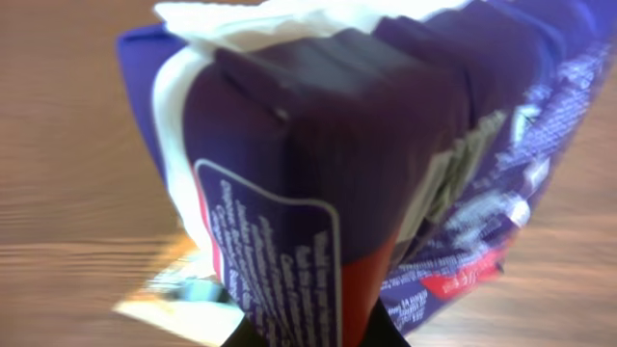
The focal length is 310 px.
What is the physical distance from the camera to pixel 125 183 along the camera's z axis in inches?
10.73

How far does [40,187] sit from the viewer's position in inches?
11.63

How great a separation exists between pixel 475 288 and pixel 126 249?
0.952ft

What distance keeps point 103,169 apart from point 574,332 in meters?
0.382

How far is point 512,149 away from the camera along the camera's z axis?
19.7 centimetres

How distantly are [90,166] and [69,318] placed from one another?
162 millimetres

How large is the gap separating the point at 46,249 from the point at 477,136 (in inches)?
15.45

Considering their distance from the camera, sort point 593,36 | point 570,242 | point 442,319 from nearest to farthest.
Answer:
point 593,36 < point 570,242 < point 442,319

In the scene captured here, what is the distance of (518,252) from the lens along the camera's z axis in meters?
0.208

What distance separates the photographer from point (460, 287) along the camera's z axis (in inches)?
8.56

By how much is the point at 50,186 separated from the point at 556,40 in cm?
41.6

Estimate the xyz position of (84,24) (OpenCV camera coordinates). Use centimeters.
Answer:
(-18.8, -12.5, 25.8)

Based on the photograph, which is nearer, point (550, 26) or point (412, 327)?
point (550, 26)

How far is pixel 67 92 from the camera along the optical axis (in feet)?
0.894

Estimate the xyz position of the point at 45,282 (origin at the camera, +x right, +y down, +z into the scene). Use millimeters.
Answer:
(-266, 109, 312)

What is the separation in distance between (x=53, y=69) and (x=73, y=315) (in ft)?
0.776

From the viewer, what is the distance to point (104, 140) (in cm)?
27.1

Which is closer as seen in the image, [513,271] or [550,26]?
[550,26]

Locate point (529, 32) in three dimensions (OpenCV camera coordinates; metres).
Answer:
(0.133, -0.086, 0.187)

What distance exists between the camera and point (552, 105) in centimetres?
19.0

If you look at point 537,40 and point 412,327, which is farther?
point 412,327

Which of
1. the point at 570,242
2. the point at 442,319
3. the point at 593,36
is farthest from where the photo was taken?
the point at 442,319

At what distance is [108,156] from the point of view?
10.72 inches
